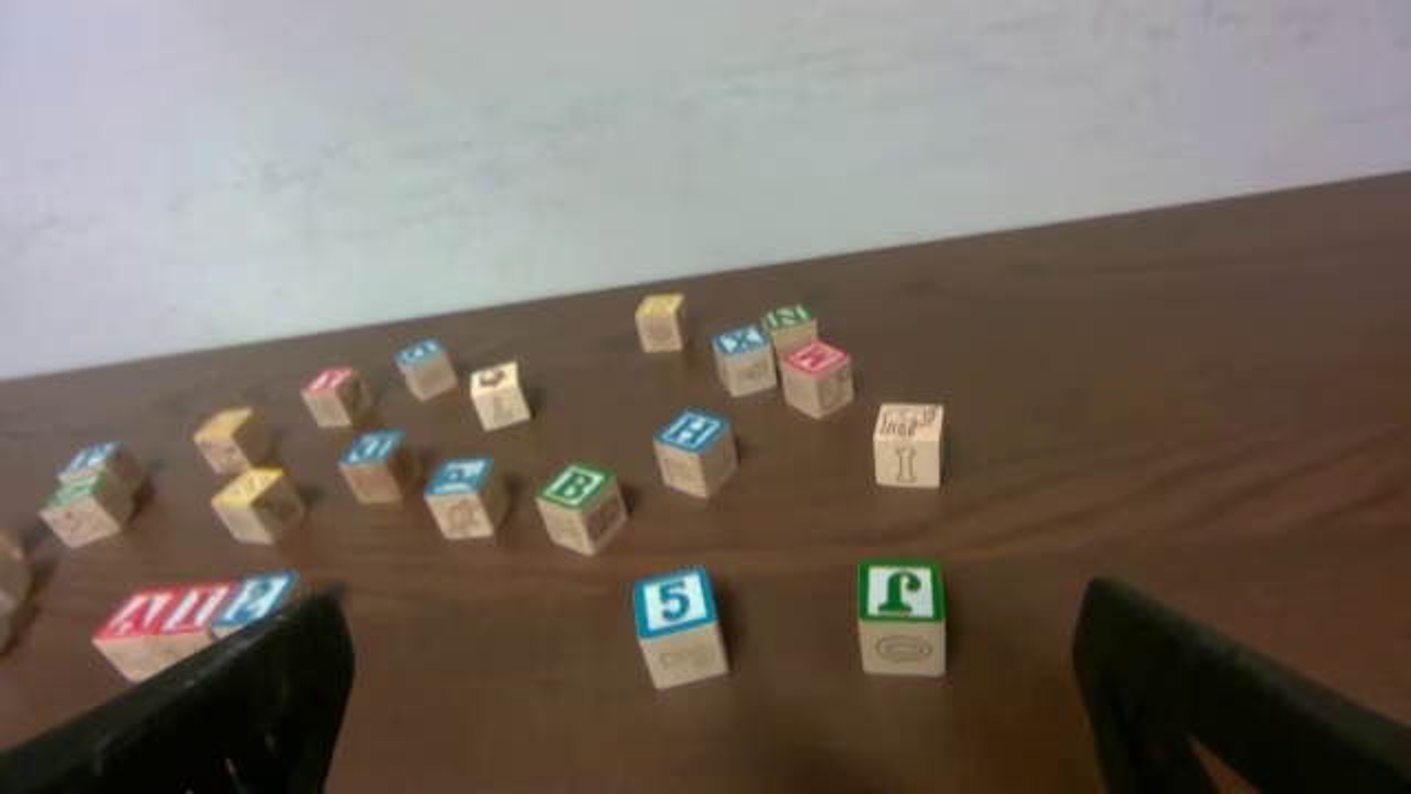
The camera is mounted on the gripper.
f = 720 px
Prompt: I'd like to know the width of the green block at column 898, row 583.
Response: 0.030 metres

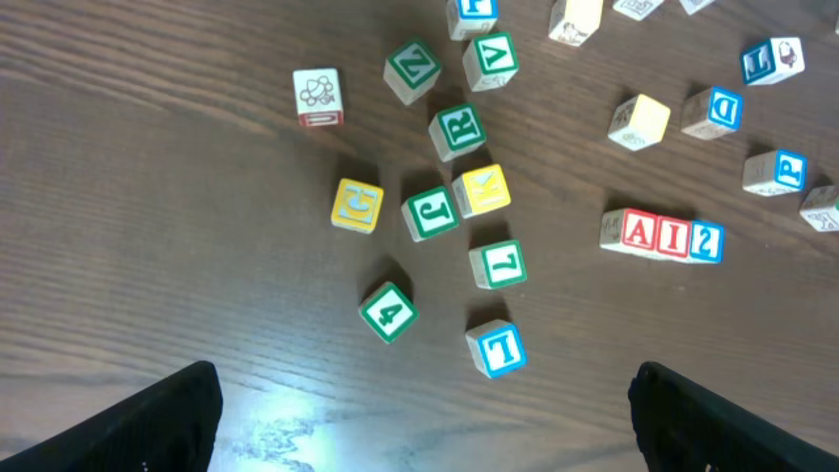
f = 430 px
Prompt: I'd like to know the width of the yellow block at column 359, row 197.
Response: 0.030 metres

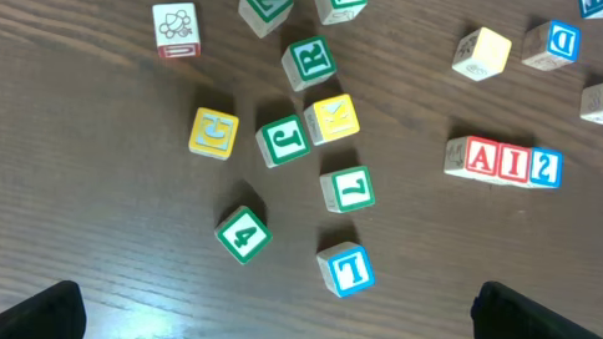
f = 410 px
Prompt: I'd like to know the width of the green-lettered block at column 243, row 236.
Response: 0.034 metres

